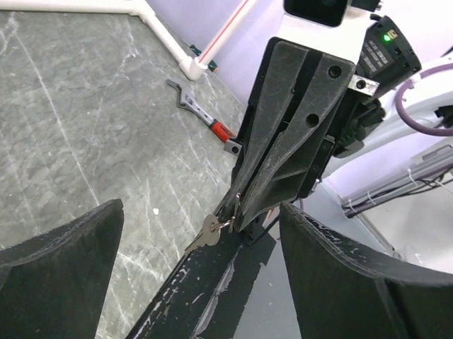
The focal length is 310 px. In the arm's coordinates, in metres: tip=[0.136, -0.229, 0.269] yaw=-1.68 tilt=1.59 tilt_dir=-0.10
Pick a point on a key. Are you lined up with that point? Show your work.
Key: pixel (209, 232)
Spot straight below the gripper: (54, 319)
Gap right in the picture ≈ 0.026 m
Gap up in the picture ≈ 0.008 m
Picture right, in the arm's axes = (cos(yaw), sin(yaw)) = (cos(-1.68), sin(-1.68)) = (-0.109, -0.994)
Picture up, in the arm's axes = (-sin(yaw), cos(yaw)) = (0.994, -0.109)
Move = gap right × picture right + gap up × picture up = 0.026 × (-0.109, -0.994) + 0.008 × (0.994, -0.109) = (0.005, -0.027) m
Target = tip + move = (0.136, -0.229) + (0.005, -0.027) = (0.141, -0.256) m
Length of the move = √(0.005² + (-0.027)²) = 0.027 m
Lined up (within 0.02 m)? 0.027 ≥ 0.02, so no
